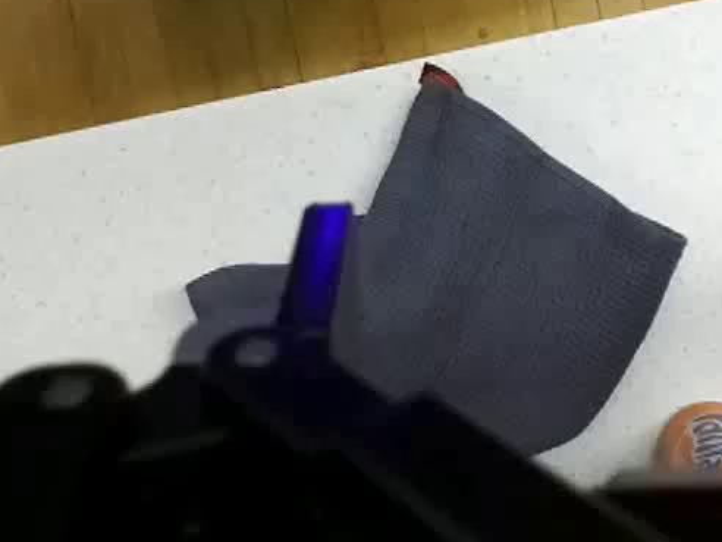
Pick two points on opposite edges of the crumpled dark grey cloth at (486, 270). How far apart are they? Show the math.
Physical size ≈ 15.4 cm
Opposite edges: (367, 215), (640, 342)
Apparent size = √((640 − 367)² + (342 − 215)²) = 301 px
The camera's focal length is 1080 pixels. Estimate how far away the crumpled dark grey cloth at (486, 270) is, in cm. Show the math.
Depth = focal length × physical size / apparent size = 1080 × 15.4 / 301 = 55.3 cm
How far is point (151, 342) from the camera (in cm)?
59.2
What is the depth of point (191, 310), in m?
0.589
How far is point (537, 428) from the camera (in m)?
0.546
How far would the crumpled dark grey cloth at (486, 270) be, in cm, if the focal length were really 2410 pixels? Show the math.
Depth = focal length × physical size / apparent size = 2410 × 15.4 / 301 = 123.3 cm
